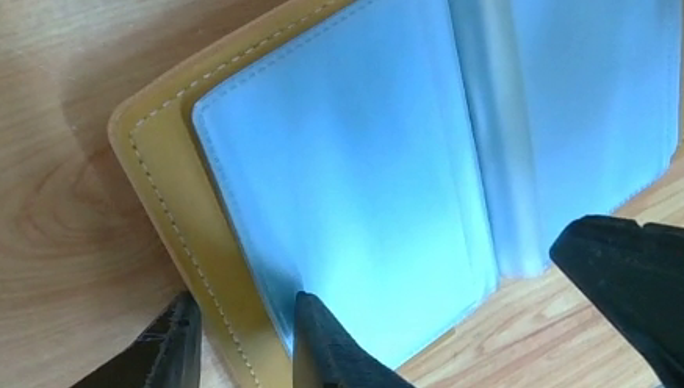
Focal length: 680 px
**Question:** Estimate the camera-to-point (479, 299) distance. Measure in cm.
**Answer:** 18.3 cm

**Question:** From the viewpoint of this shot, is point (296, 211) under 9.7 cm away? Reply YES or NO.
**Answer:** NO

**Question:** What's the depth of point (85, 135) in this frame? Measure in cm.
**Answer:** 12.1 cm

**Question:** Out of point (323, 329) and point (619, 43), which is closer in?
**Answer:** point (323, 329)

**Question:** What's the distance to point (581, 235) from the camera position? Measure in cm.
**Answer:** 14.1 cm

